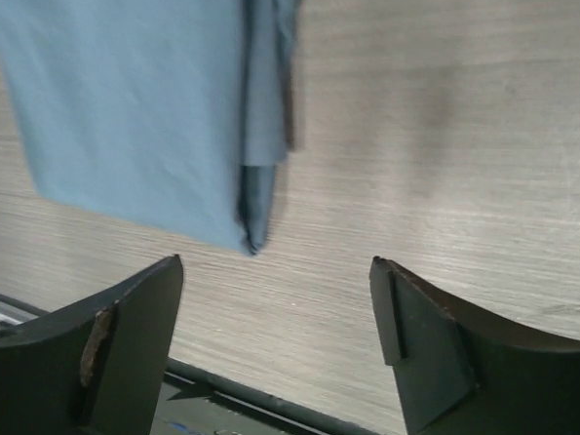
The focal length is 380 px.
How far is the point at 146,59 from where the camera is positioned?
0.237 m

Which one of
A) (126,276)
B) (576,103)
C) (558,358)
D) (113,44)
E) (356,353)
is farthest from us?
(126,276)

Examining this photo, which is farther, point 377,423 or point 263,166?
point 377,423

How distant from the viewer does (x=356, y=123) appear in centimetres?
23.7

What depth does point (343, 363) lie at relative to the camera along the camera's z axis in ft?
1.001

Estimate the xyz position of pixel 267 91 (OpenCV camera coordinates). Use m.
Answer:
(-0.014, -0.077, 0.232)

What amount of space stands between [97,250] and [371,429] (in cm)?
31.7

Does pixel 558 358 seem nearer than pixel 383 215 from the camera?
Yes

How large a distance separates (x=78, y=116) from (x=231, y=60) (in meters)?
0.151

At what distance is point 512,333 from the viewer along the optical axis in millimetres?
74

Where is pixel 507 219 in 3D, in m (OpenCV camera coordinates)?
(0.124, 0.001, 0.218)

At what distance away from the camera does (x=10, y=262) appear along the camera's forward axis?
495mm

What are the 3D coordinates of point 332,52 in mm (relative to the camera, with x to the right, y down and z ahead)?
(26, -99, 228)

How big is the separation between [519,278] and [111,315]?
8.87 inches

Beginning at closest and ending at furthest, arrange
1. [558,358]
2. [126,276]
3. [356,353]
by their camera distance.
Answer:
[558,358] < [356,353] < [126,276]

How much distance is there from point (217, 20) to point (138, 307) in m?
0.168

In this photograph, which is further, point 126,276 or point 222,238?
point 126,276

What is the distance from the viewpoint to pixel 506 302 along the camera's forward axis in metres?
0.233

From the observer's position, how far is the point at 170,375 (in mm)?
434

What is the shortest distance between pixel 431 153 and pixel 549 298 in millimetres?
109

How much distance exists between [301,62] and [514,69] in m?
0.118

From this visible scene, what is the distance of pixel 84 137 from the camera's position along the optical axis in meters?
0.296

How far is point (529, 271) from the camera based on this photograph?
22.2 centimetres
